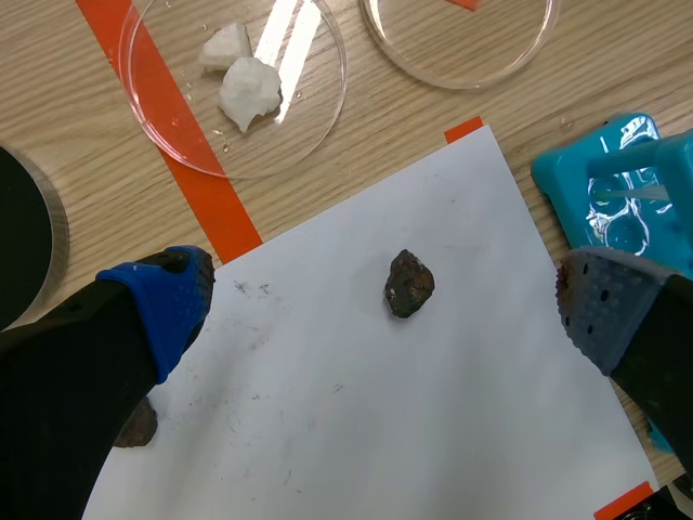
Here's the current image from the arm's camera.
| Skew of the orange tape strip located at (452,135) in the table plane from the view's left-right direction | 27 deg |
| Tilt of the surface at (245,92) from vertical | 65 deg |
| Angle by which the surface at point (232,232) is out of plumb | 90 deg |
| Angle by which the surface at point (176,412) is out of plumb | 90 deg |
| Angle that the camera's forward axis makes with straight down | 7 deg |
